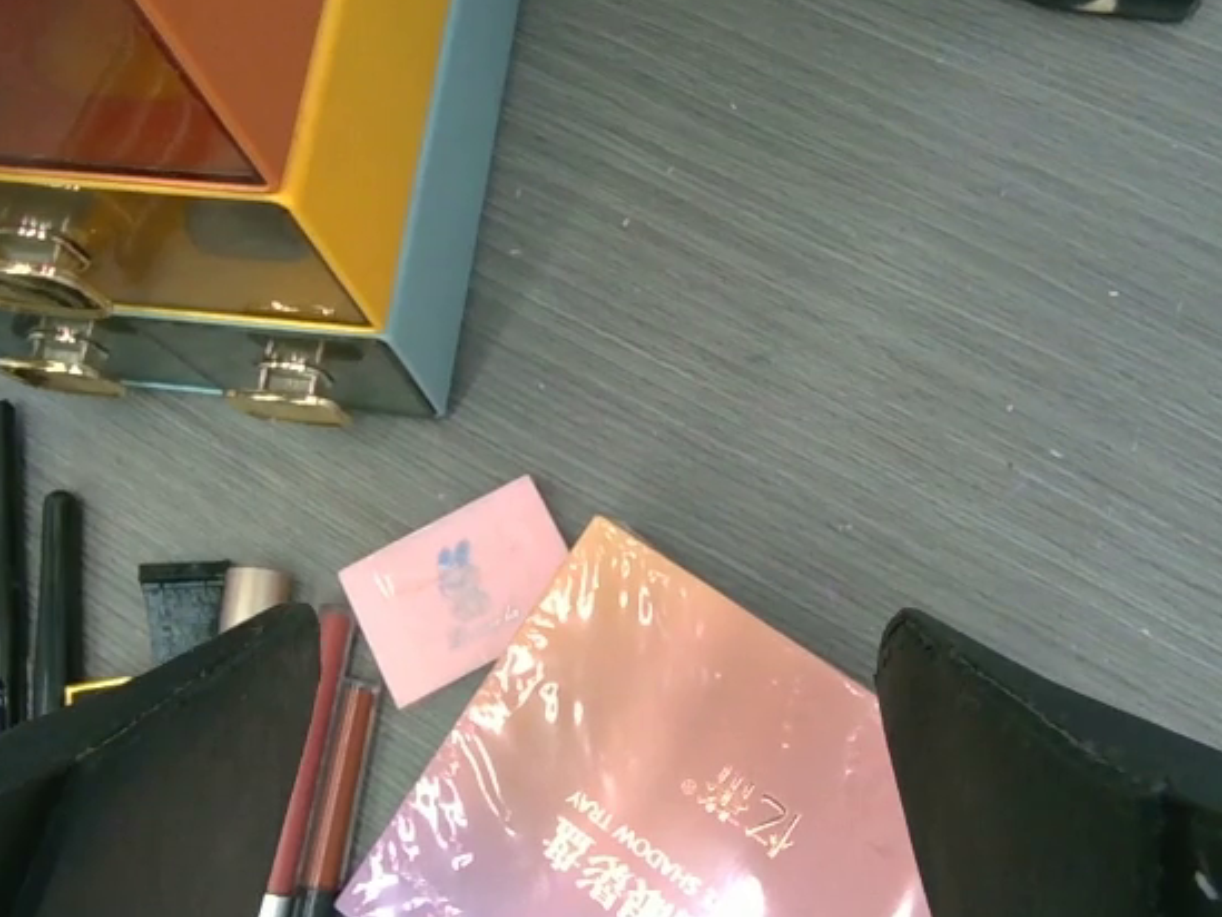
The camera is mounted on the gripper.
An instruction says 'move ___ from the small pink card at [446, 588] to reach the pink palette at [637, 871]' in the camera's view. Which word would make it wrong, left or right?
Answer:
Left.
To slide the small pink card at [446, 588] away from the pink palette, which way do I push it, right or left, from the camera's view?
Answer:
Left.
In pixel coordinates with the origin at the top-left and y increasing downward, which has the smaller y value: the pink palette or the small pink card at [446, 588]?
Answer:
The small pink card.
